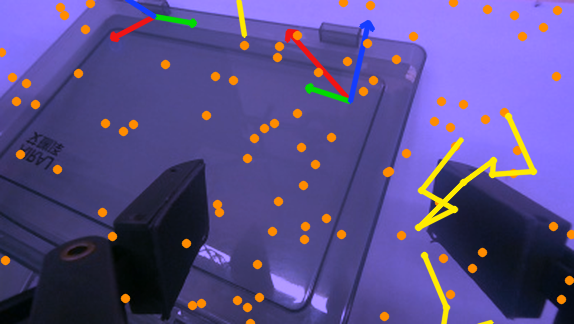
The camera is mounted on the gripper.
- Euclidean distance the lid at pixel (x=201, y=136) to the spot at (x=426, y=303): 0.12 metres
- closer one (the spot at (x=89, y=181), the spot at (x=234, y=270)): the spot at (x=234, y=270)
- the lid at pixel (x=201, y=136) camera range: 0.16 metres
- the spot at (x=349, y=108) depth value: 0.15 metres
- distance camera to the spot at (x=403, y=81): 0.14 metres
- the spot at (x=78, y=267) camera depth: 0.06 metres
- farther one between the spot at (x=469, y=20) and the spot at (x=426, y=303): the spot at (x=469, y=20)
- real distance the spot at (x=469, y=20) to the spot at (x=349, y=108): 0.07 metres
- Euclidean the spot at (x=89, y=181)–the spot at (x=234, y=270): 0.09 metres
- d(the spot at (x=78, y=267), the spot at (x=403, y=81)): 0.14 metres
